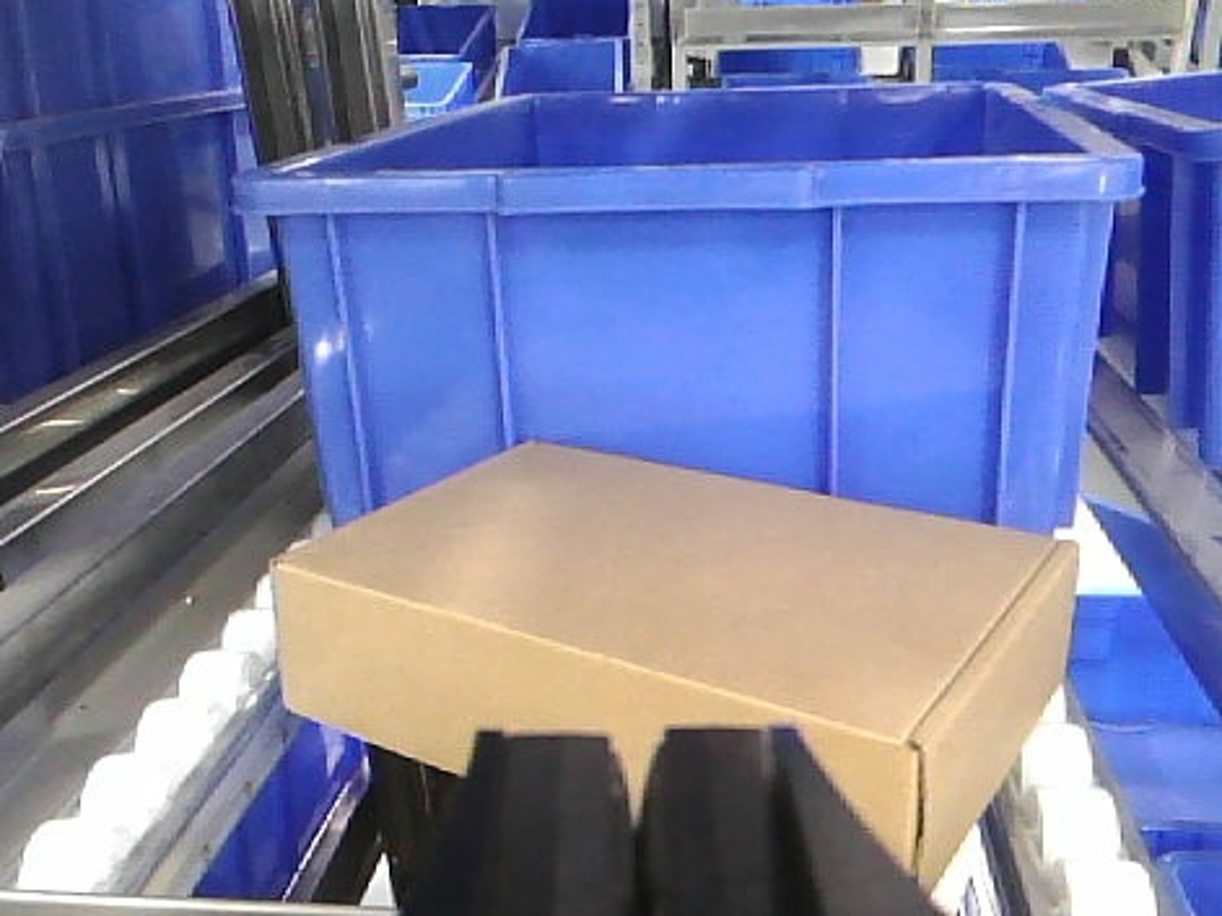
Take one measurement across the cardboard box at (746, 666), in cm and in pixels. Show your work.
Actual size ≈ 25.2 cm
Opposite edges: (274, 579), (1037, 721)
Size in pixels = √((1037 - 274)² + (721 - 579)²) = 776 px
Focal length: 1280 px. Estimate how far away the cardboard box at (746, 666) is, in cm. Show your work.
Distance = focal length × actual size / size in pixels = 1280 × 25.2 / 776 = 41.6 cm
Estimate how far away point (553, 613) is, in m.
0.391
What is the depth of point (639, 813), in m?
0.103
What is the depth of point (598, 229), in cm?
49.3
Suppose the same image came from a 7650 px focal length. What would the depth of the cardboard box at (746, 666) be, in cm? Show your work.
Distance = focal length × actual size / size in pixels = 7650 × 25.2 / 776 = 248.4 cm
